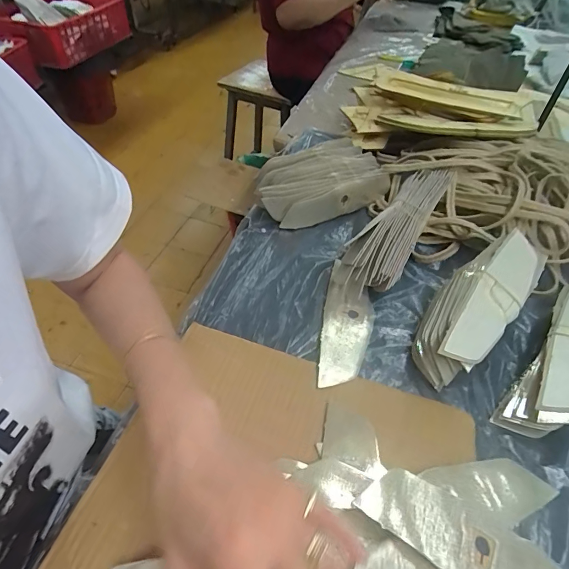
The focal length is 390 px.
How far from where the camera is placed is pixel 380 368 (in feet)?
1.260

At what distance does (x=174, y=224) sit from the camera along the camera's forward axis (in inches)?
70.64

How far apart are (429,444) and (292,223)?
31.2cm

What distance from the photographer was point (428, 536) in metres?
0.256

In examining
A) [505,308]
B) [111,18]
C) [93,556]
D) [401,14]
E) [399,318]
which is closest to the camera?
[93,556]

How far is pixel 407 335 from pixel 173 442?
0.895 ft

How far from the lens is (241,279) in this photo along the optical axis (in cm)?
46.0

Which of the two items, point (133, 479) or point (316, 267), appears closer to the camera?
point (133, 479)

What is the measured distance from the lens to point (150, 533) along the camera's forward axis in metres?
0.282

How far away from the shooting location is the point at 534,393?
1.082 ft

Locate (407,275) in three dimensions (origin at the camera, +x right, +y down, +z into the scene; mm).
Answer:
(151, -10, 475)

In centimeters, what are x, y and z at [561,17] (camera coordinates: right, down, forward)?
(76.0, -73.4, 106.0)

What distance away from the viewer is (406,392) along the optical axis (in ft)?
1.208

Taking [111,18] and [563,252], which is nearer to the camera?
[563,252]

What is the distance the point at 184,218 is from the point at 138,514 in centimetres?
156.3

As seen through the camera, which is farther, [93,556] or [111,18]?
[111,18]

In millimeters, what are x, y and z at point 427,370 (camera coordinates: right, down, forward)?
(138, 83, 373)

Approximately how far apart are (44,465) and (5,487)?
0.105 feet

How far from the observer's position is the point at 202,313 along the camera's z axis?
0.414m

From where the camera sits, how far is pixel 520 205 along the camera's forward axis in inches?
18.23

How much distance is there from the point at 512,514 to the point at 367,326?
0.196m

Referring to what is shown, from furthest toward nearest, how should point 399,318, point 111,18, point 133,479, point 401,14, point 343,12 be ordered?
1. point 111,18
2. point 401,14
3. point 343,12
4. point 399,318
5. point 133,479

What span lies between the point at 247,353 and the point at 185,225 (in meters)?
1.391
